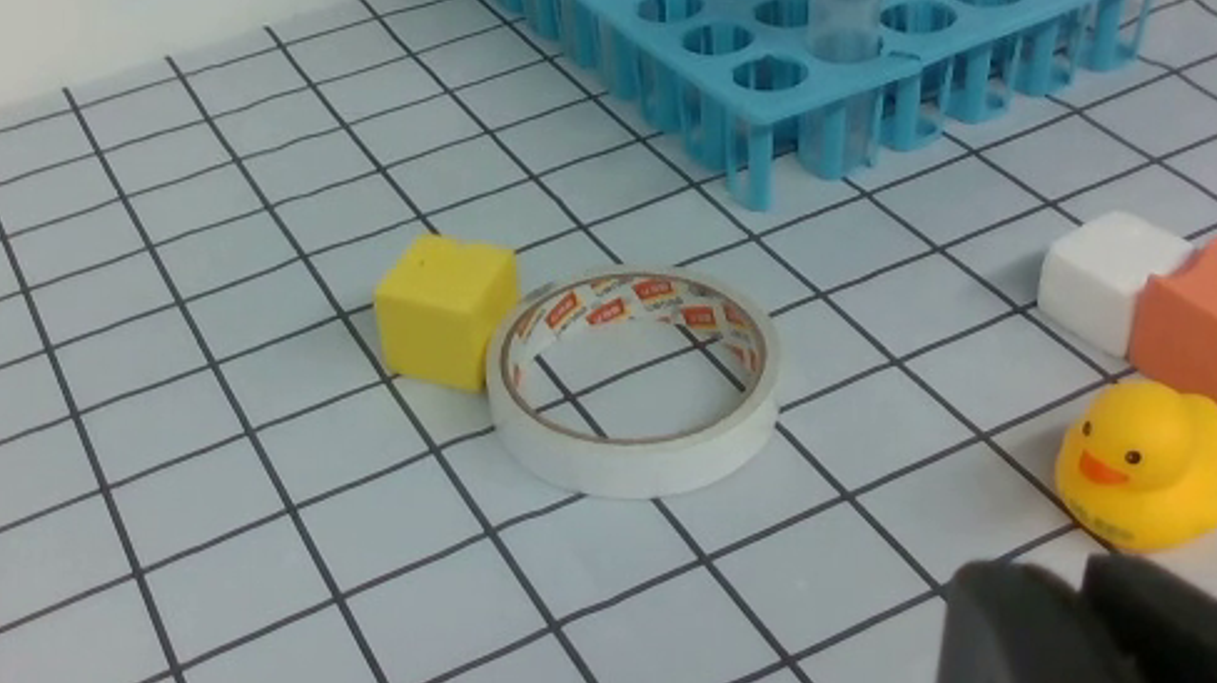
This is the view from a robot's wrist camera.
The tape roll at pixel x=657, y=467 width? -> Around 8.8 cm, I'd say.
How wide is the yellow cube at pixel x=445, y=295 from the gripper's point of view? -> Looks like 4.0 cm.
